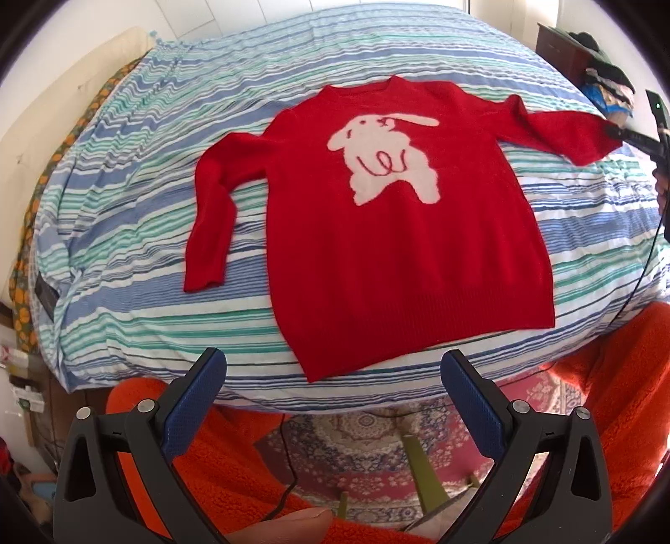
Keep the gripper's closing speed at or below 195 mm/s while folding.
**Question:** Which of the striped bed at (138, 234) and the red sweater at (402, 234) is at the greater distance from the camera? Return JSON.
**Answer:** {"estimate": "striped bed"}

**Question:** I'd like the distance from the camera to pixel (280, 465). Give it in centimeters. Return JSON.
**Answer:** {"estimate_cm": 59.2}

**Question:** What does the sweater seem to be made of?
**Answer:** It seems to be made of a knitted fabric.

**Question:** What distance is pixel (503, 161) from the camera at? Give it in centimeters. Return JSON.
**Answer:** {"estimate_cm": 27.8}

**Question:** what depth is pixel (403, 382) at
Give it in centimeters. Return JSON.
**Answer:** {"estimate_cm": 22.6}

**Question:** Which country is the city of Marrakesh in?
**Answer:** Morocco

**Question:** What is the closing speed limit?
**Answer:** The closing speed limit is 195 mm/s.

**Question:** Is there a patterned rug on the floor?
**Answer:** Yes, there is.

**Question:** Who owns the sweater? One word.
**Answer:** Unknown

